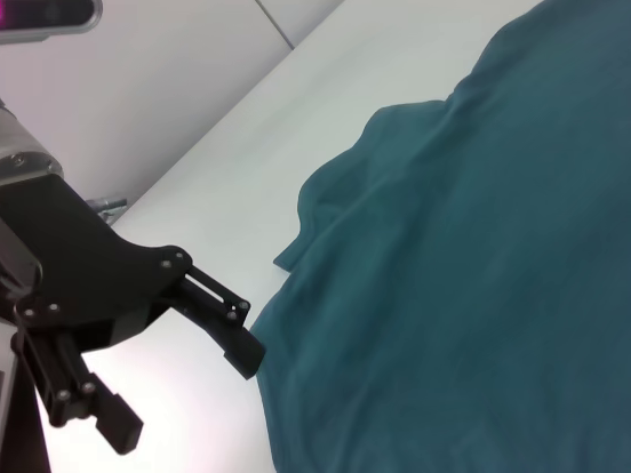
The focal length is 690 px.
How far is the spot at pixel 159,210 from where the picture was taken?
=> I'd say 75.7 centimetres.
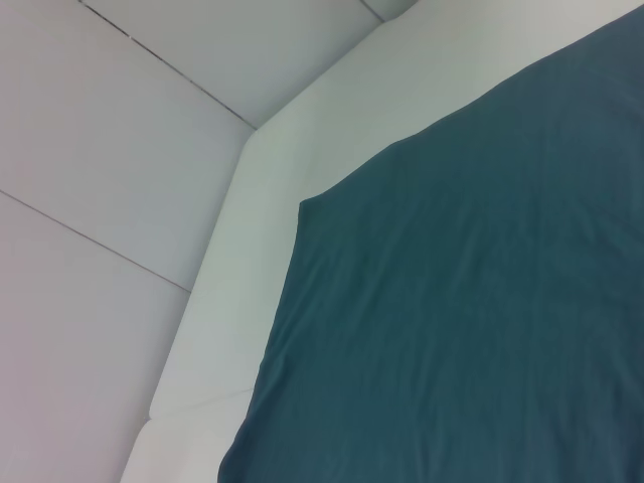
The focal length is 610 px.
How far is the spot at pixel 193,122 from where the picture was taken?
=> I'd say 115.6 centimetres.
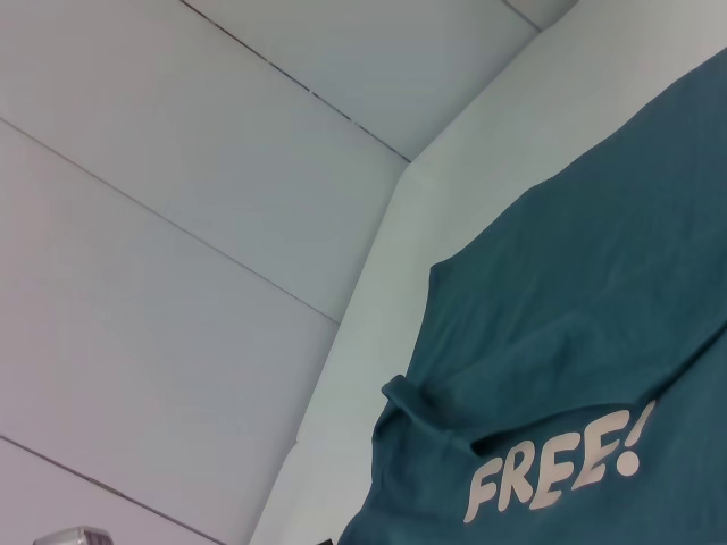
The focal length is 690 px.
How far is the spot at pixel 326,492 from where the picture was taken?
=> I'd say 78.2 centimetres.
